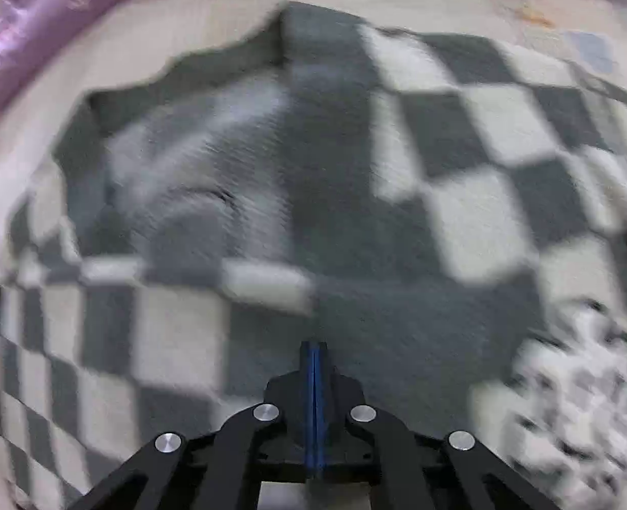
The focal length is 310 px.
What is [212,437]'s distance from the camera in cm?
7.1

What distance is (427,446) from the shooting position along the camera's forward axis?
6.7 centimetres

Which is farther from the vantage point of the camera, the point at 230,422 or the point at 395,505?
the point at 230,422

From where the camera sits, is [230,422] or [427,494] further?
[230,422]

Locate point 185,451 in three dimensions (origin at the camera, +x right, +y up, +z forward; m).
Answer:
(-0.032, -0.049, 0.062)

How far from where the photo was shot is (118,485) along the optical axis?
46mm

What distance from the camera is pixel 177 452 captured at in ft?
0.198

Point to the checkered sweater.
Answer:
[464,156]

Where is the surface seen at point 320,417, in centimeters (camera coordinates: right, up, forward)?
(0.2, -4.4, 7.7)

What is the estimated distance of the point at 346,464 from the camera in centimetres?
6.3

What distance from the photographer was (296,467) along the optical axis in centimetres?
6.4

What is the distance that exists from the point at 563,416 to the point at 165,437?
5.10 inches

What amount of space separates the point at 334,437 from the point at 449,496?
3.5 centimetres

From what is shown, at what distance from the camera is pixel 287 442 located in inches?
2.79

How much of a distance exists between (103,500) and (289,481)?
0.157 ft

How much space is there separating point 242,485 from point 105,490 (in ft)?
0.111

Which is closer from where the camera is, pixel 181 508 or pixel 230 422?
pixel 181 508

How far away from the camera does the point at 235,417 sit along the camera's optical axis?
7.4 centimetres
